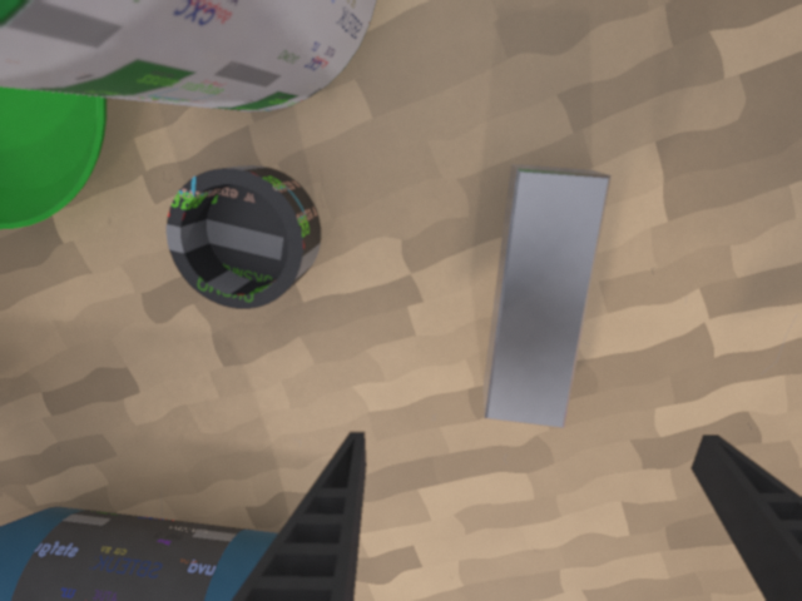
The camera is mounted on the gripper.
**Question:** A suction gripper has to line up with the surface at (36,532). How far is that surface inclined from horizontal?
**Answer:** 84 degrees

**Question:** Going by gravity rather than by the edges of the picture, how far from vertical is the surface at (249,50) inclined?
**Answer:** 0 degrees

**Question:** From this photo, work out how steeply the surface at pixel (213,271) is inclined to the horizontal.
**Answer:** 89 degrees

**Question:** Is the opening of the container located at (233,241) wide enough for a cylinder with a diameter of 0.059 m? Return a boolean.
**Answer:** False

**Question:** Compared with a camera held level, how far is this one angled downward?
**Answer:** 71 degrees

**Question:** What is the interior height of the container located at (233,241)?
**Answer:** 0.015 m

